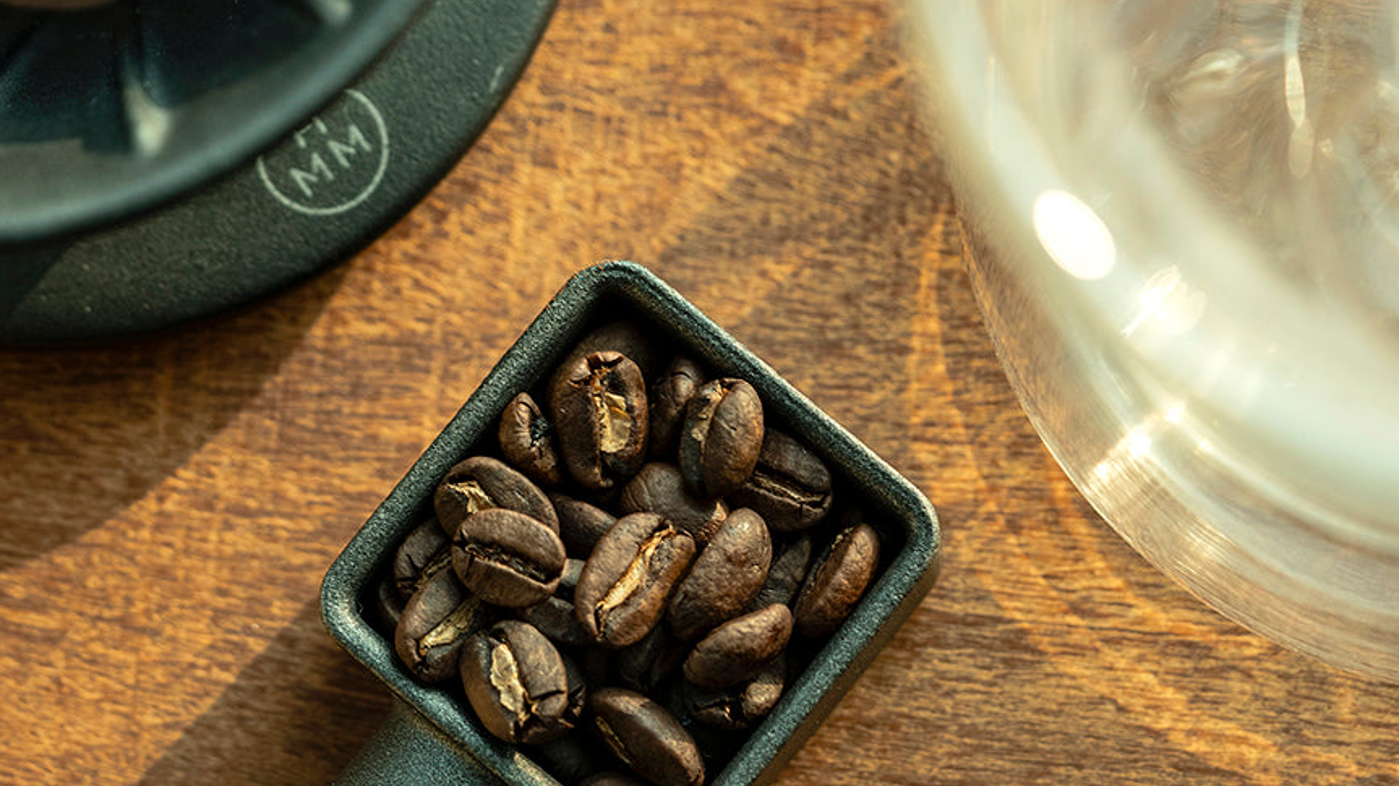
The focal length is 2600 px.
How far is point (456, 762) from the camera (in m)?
0.203
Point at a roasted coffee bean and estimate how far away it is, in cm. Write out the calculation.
Pixel: (631, 577)
Opposite edges: (594, 637), (667, 522)
Size in pixels = sqrt((667 - 594)**2 + (637 - 522)**2) = 136 px
Actual size ~ 1.1 cm
Depth = focal length * actual size / size in pixels = 2600 * 1.1 / 136 = 21.0 cm
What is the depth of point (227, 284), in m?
0.219
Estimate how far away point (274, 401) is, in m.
0.225
